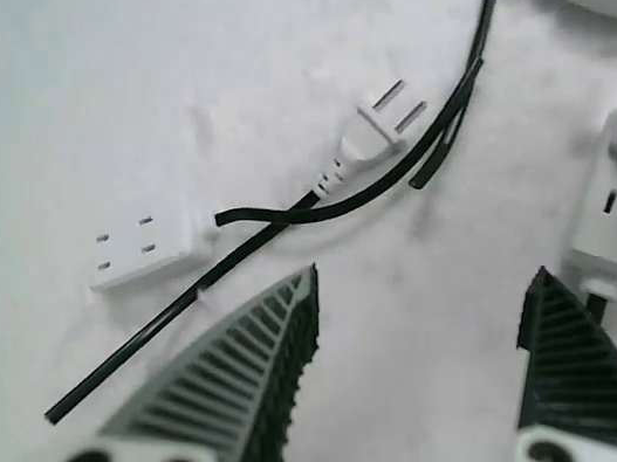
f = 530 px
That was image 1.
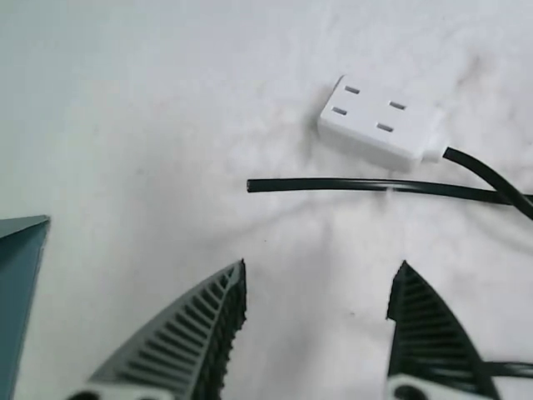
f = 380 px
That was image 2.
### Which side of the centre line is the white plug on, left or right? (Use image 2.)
right

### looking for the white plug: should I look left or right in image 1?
left

